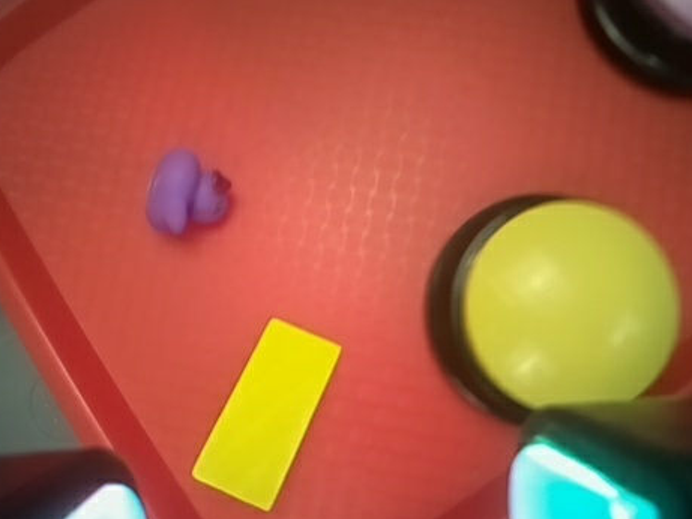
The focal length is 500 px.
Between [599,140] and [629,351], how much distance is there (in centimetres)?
9.6

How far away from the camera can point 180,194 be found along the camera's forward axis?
184mm

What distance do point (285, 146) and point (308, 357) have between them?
0.09 meters

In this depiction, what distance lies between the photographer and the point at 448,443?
7.40 inches

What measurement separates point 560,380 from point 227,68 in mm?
183

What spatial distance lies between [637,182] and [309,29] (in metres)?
0.15

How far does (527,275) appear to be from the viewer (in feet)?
0.52

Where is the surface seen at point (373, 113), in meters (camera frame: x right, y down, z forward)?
(0.011, -0.061, 0.213)

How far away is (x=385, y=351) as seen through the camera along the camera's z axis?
0.20 metres

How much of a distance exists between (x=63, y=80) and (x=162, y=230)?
0.10 m

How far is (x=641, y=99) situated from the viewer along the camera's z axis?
21.0 centimetres

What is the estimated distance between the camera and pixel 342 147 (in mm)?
211

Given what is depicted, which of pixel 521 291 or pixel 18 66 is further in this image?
pixel 18 66

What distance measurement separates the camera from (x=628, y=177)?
204 mm

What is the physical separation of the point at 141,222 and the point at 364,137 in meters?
0.10

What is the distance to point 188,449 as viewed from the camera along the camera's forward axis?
0.631 ft

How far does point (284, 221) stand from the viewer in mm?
206

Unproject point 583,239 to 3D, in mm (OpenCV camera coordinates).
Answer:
(77, -7, 161)

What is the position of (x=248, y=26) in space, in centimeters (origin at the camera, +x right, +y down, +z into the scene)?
(-4.3, -10.3, 22.3)
